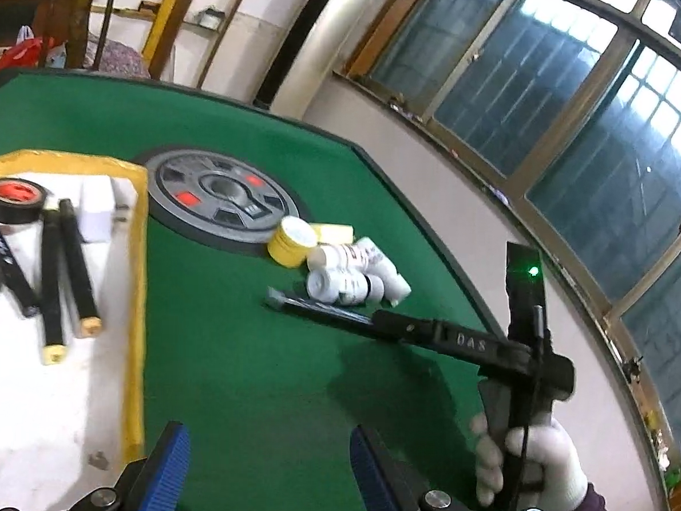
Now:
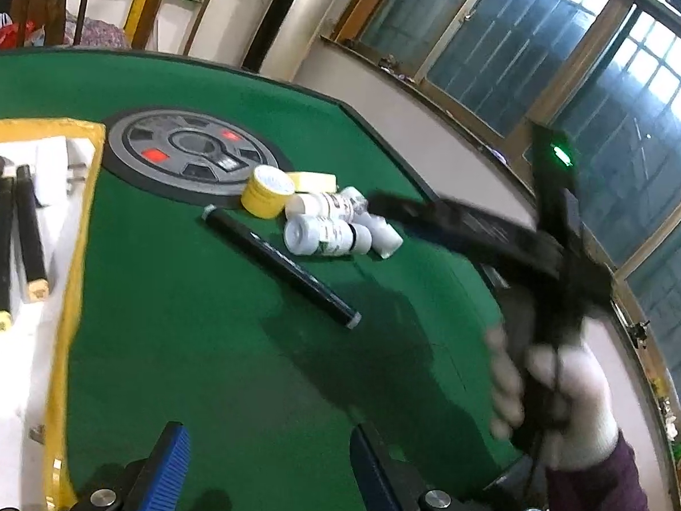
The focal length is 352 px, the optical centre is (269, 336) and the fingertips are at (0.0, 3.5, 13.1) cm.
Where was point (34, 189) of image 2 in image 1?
[78, 225]
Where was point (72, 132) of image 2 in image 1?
[115, 172]
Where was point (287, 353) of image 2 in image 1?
[313, 391]
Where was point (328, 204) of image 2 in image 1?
[347, 255]
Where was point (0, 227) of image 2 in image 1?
[49, 260]
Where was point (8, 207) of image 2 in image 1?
[54, 240]
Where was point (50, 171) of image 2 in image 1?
[96, 209]
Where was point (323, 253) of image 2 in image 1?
[342, 302]
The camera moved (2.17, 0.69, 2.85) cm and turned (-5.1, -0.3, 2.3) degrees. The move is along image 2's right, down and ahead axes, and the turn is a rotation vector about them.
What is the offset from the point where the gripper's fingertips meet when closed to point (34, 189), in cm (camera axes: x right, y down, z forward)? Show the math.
Same point in image 1: (78, 225)
Lens distortion: too large to triangulate
Depth by eye ≈ 19.5 cm
Right of the camera ≈ -16.9 cm
Down from the camera ≈ -10.5 cm
From the fingertips = (right, down, depth) − fingertips = (-16.9, -10.5, 19.5) − (0.0, 3.5, 13.1) = (-16.9, -14.0, 6.4) cm
Between the fingers? no
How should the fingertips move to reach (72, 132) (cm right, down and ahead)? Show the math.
Same point in image 1: (115, 172)
Lens distortion: too large to triangulate
Depth by eye ≈ 21.4 cm
Right of the camera ≈ -15.8 cm
Down from the camera ≈ -16.3 cm
From the fingertips = (right, down, depth) − fingertips = (-15.8, -16.3, 21.4) − (0.0, 3.5, 13.1) = (-15.8, -19.8, 8.3) cm
Between the fingers? no
